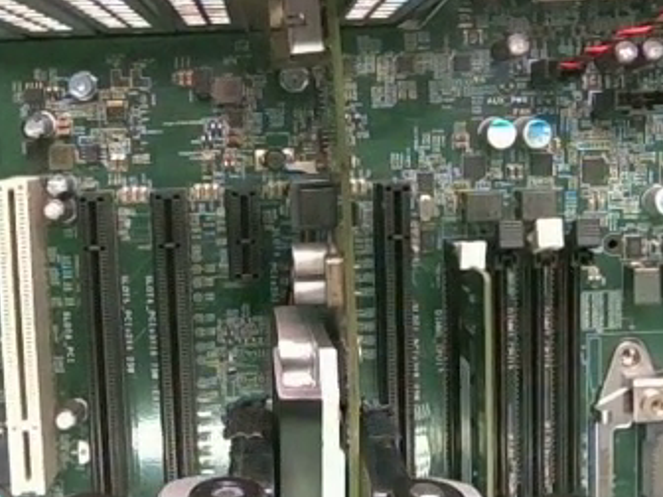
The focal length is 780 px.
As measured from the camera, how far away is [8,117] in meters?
0.207

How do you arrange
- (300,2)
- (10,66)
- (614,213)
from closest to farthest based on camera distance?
1. (300,2)
2. (10,66)
3. (614,213)

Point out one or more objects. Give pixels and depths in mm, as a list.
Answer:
- gpu (304,385): 131 mm
- motherboard (626,188): 224 mm

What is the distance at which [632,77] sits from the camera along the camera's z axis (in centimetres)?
21.7

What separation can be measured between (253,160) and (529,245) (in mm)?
78

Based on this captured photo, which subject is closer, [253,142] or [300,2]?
[300,2]

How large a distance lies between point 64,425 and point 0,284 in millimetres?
43

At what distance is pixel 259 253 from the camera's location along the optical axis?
0.215 m

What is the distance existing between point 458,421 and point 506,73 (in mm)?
99

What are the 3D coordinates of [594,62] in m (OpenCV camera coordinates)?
(0.072, -0.051, 0.215)

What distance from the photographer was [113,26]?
0.192 meters

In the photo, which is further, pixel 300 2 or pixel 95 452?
pixel 95 452

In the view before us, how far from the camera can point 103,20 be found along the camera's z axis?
180 millimetres

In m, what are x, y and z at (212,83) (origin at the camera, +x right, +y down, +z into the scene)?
(-0.033, -0.046, 0.210)

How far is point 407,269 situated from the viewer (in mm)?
220

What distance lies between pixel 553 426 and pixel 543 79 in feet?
0.323

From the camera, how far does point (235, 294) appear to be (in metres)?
0.220

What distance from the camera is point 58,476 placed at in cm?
22.2
